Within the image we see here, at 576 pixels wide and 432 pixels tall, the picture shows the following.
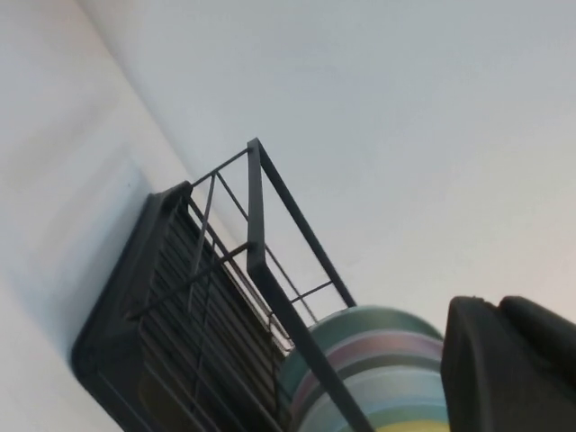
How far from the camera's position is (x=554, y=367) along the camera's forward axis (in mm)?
84

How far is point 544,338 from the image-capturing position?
0.304ft

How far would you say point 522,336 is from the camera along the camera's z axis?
0.314 feet

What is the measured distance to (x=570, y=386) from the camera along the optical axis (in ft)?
0.261

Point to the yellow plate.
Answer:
[409, 425]

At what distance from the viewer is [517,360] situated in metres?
0.085

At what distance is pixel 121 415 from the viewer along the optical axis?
12.94 inches
